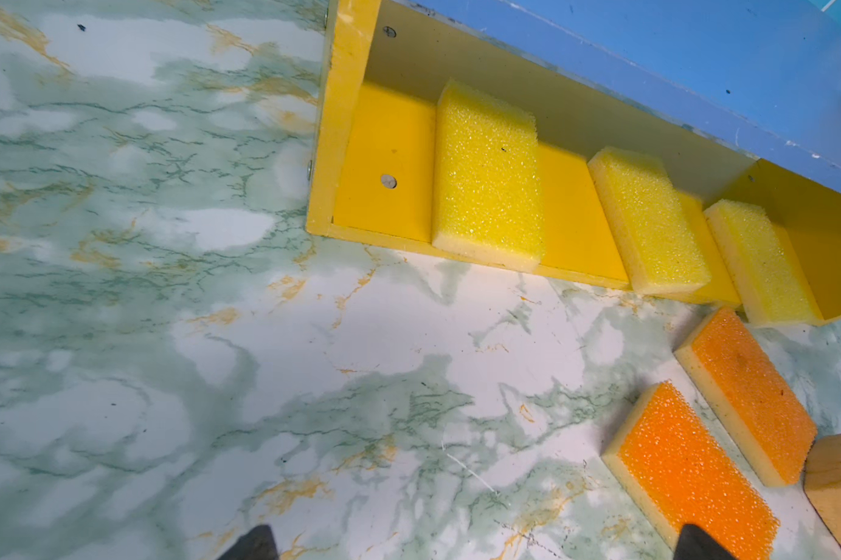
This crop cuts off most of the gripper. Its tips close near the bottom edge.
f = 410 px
For the fingers to point straight at the yellow sponge at (486, 181), how much horizontal and vertical travel is needed? Give it in mm.
Just 12 mm to the right and 42 mm up.
what's the forward distance to the yellow sponge at (486, 181) from the fingertips along the approach axis
Give it in mm.
Looks like 202 mm.
I need the distance from the fingertips to the orange rectangular foam sponge at (750, 396). Give it in mm.
Something like 305 mm.
